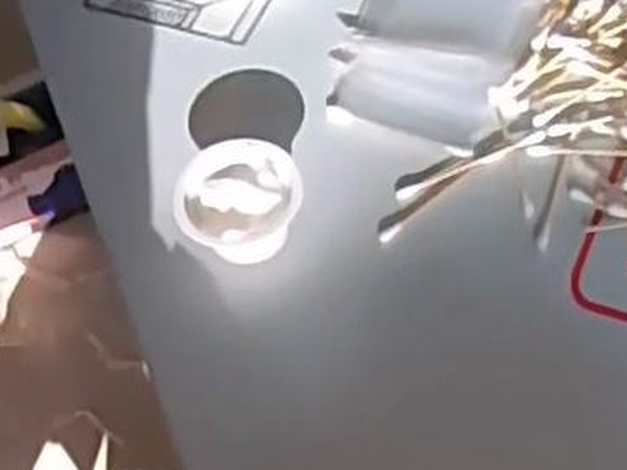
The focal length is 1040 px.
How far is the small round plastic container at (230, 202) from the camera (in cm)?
45.1
